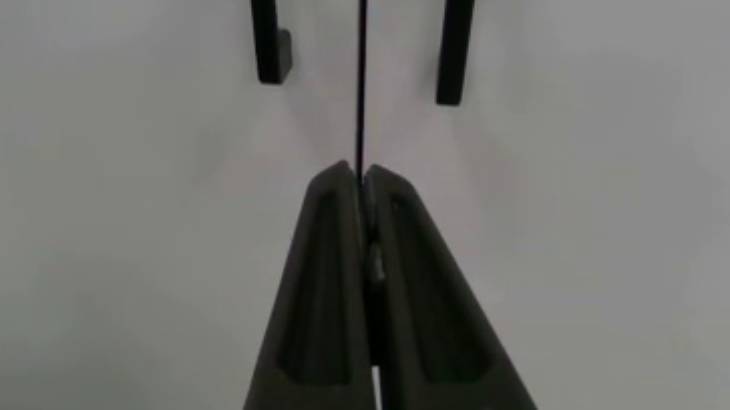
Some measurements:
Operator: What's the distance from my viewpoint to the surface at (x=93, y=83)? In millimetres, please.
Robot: 322
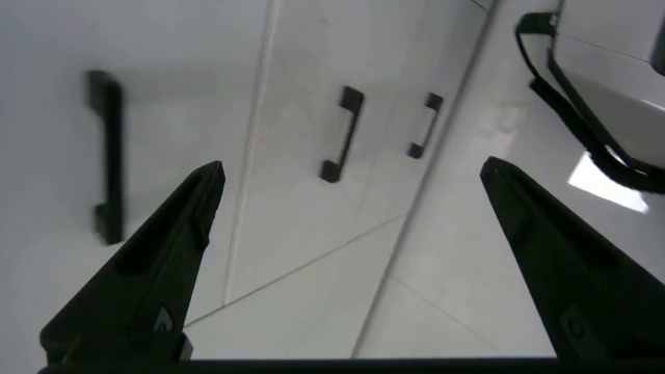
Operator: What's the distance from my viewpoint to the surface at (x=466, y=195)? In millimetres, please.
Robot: 671
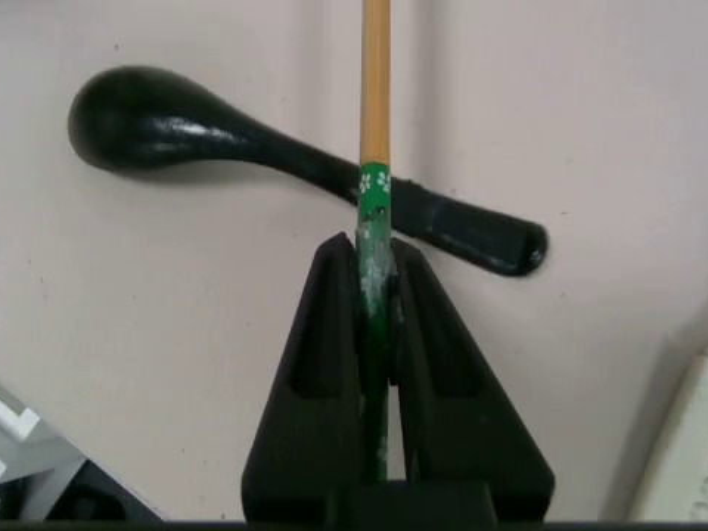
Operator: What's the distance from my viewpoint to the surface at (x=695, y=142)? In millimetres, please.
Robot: 159
